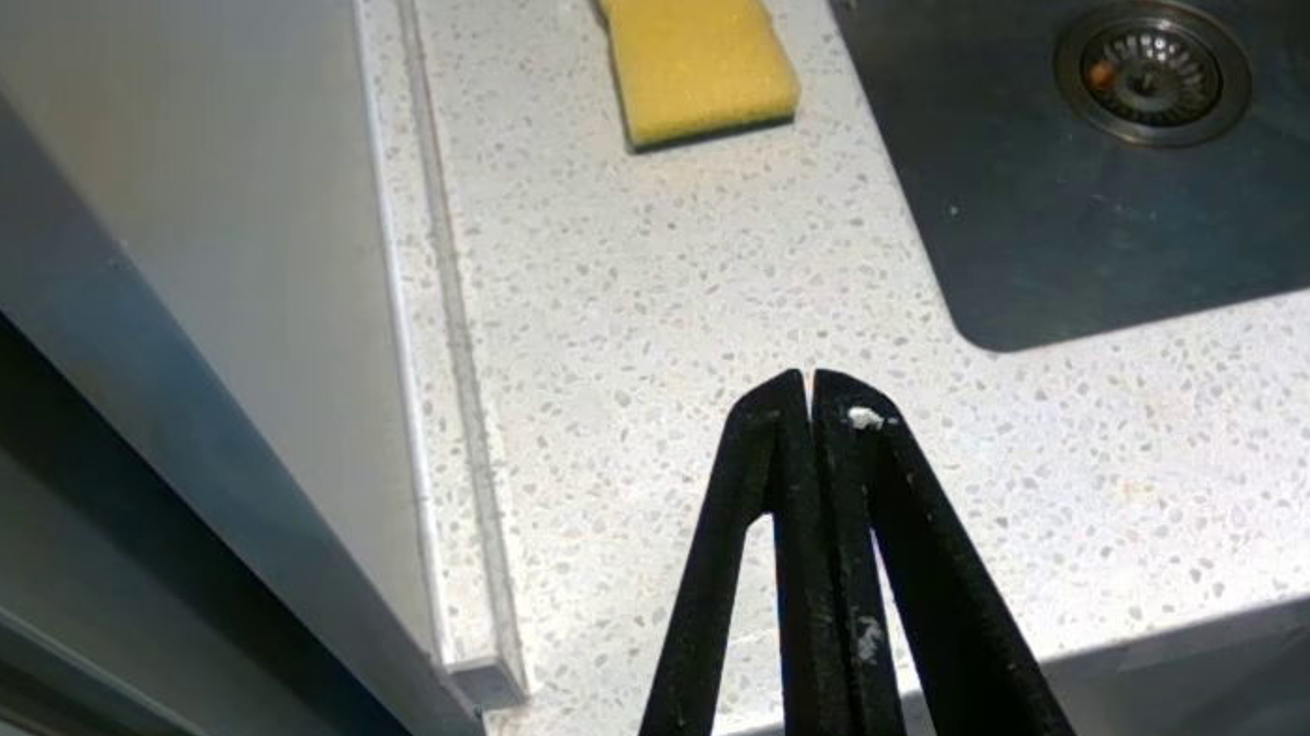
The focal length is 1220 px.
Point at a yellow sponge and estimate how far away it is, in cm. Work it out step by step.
Pixel: (690, 27)
Endpoints: (609, 47), (765, 7)
Size in pixels = sqrt((765 - 609)^2 + (47 - 7)^2) = 161 px
Actual size ≈ 5.6 cm
Depth = focal length * actual size / size in pixels = 1220 * 5.6 / 161 = 42.4 cm
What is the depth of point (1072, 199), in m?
0.70
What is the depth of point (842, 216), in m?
0.41
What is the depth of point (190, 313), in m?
0.16
